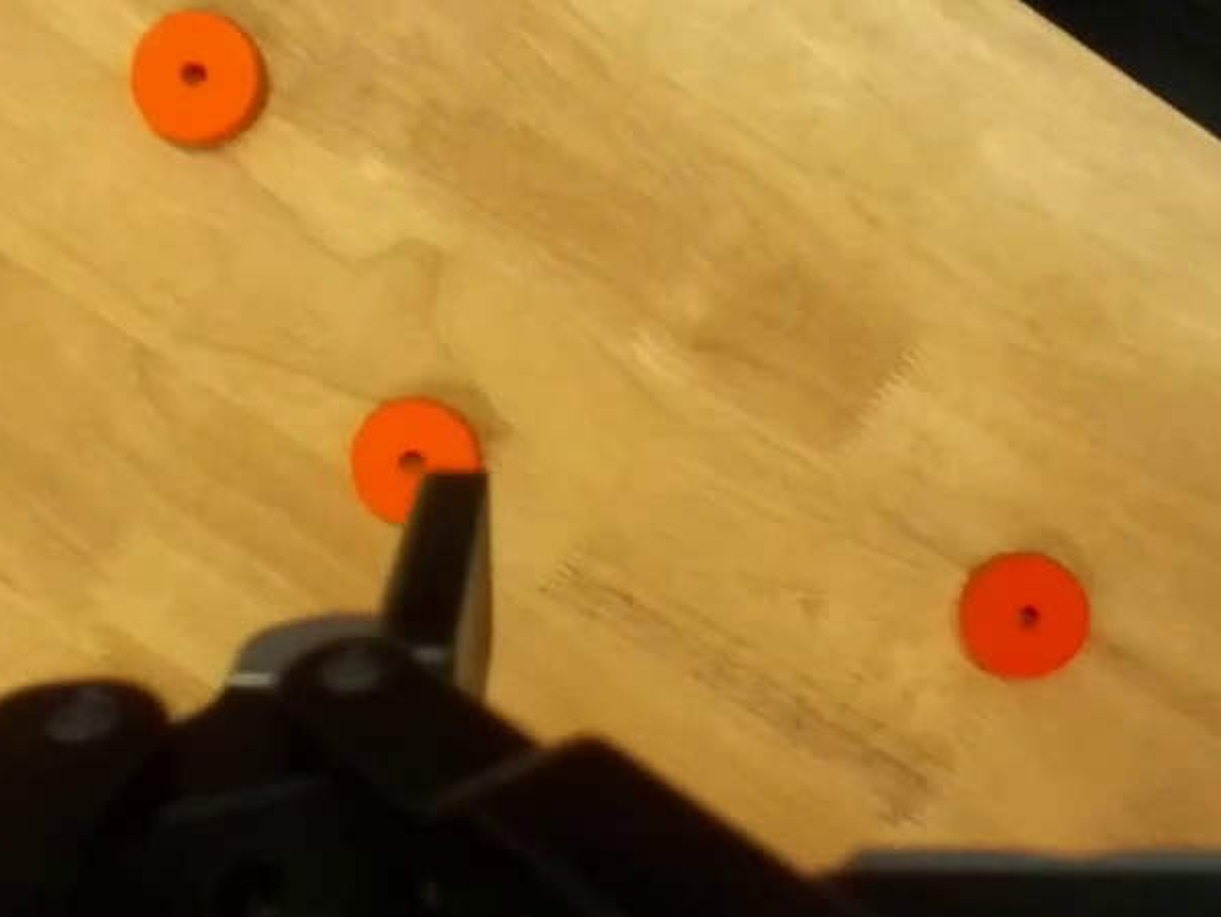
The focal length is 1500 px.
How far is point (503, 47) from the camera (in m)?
0.43
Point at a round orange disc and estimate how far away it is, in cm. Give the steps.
Position in the image: (1021, 611)
Edge pixels: (958, 615), (1089, 615)
Span in the image = 1089 - 958 = 131 px
Actual span: about 3.8 cm
Depth = focal length * actual span / span in the image = 1500 * 3.8 / 131 = 43.5 cm
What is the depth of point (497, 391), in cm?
44.0
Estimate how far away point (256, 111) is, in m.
0.43
